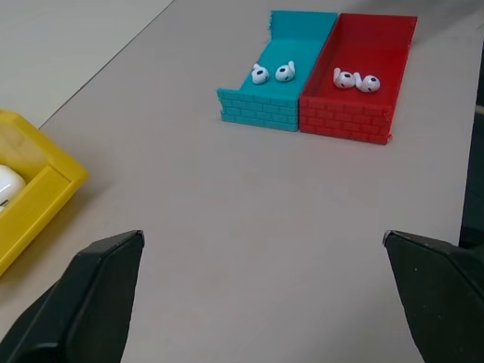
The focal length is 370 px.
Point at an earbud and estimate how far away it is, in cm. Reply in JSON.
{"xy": [286, 72], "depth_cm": 33.8}
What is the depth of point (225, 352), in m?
0.206
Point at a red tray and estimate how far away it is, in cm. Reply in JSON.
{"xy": [369, 44], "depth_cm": 36.0}
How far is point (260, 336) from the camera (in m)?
0.208
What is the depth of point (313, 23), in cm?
36.9
